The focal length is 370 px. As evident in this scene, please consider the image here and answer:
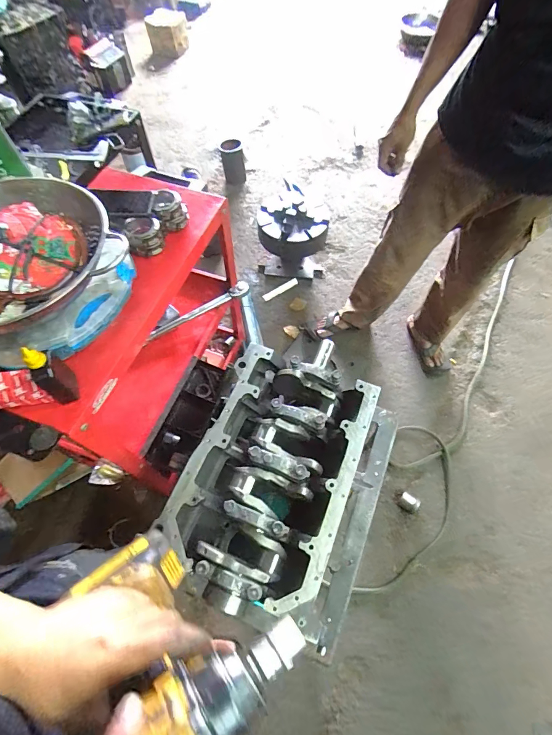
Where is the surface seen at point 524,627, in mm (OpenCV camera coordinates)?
(719, 753, 1070)

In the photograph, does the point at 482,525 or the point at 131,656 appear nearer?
the point at 131,656

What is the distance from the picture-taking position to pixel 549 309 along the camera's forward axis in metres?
1.639

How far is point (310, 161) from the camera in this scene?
2193 mm

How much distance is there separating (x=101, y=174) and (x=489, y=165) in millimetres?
921

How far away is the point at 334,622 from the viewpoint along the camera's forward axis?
0.825 m

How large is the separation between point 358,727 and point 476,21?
1.707 meters

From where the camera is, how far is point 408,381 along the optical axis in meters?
1.458

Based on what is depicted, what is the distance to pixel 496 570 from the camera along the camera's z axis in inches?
44.87

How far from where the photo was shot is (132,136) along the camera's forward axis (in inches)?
45.75

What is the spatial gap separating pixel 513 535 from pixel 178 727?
4.211 ft

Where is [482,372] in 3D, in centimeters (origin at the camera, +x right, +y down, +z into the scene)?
(82.0, 2.1, 147.3)

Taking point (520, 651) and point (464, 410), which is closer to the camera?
point (520, 651)

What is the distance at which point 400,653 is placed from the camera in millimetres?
1068

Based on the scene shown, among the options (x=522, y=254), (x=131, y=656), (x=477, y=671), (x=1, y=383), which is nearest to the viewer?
(x=131, y=656)

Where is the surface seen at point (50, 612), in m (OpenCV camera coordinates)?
(-0.191, 0.209, 0.314)

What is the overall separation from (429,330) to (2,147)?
1400 mm

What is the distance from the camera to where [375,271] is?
125.8cm

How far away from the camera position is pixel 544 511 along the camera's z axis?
1.219 m

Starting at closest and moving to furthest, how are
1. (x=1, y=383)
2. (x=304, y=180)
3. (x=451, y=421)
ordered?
(x=1, y=383) → (x=451, y=421) → (x=304, y=180)

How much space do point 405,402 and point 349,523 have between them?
621 mm

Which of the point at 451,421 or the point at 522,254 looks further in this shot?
the point at 522,254

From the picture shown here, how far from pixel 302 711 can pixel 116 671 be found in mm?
1059
